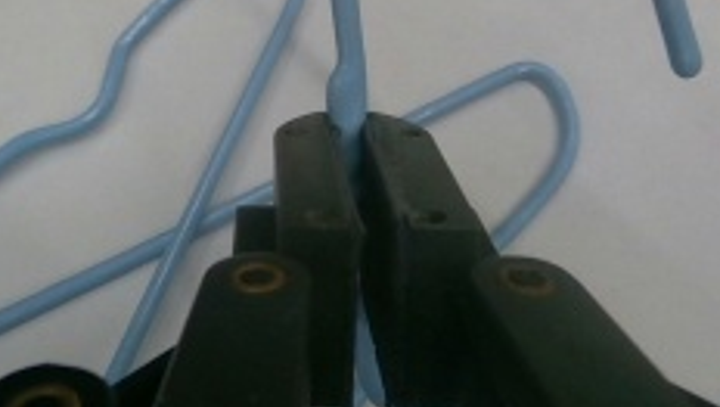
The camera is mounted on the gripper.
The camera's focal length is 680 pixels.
<question>Depth to the spot at (237, 128), please. Tell me briefly.</question>
<answer>177 mm or so.</answer>
<question>Distance from camera to the spot at (560, 32) minus distance to the spot at (488, 315): what is it? Tell me briefly.</question>
<answer>It's 129 mm deeper.</answer>
<question>From the camera's viewpoint, is the spot at (45, 268) closer in than the spot at (265, 355)? (Y/N)</question>
<answer>N.</answer>
<question>whats closer to the camera the spot at (501, 315) or the spot at (597, 54)
Tell me briefly.</question>
<answer>Should be the spot at (501, 315).</answer>
<question>how far is the spot at (597, 54) from the spot at (237, 128) in real life
Tell me briefly.</question>
<answer>Roughly 105 mm.</answer>
